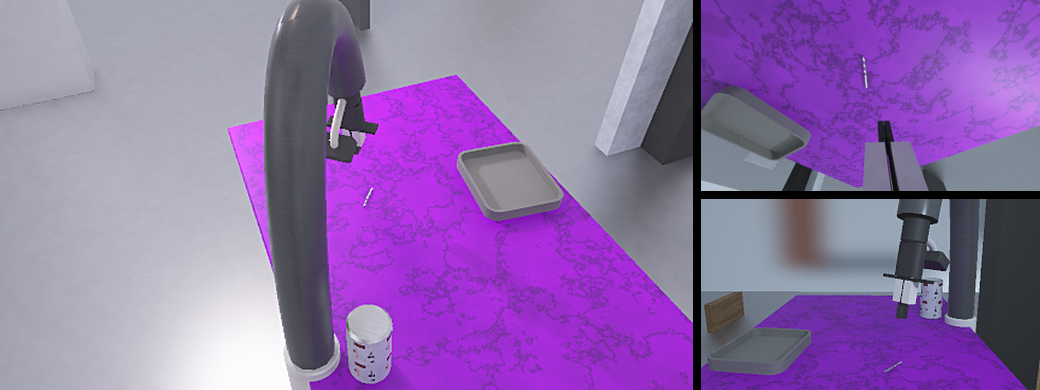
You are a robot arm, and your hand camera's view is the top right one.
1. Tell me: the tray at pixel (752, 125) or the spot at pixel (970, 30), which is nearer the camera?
spot at pixel (970, 30)
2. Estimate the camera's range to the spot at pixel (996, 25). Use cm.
16.9
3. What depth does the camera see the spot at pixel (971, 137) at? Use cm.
30.9
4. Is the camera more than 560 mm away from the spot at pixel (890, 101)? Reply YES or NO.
NO
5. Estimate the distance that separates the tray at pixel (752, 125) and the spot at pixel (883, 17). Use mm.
371
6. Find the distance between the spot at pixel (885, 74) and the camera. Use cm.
21.4
